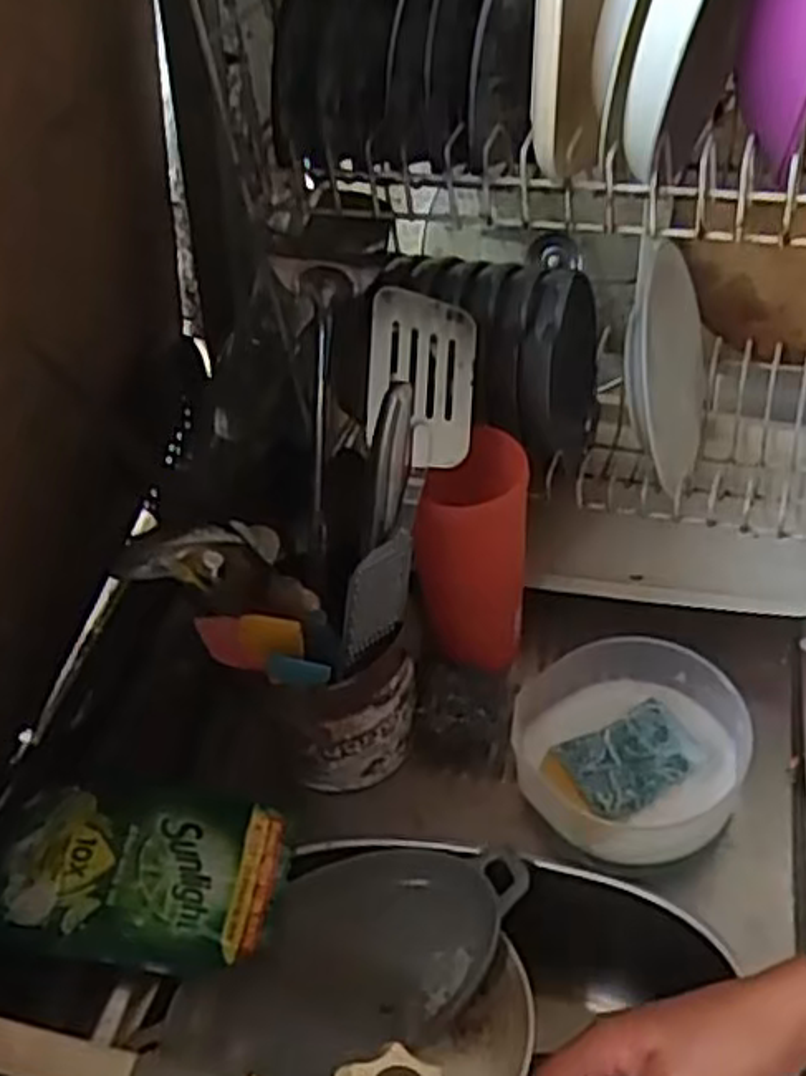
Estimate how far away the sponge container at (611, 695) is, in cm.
68.5
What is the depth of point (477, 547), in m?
0.701
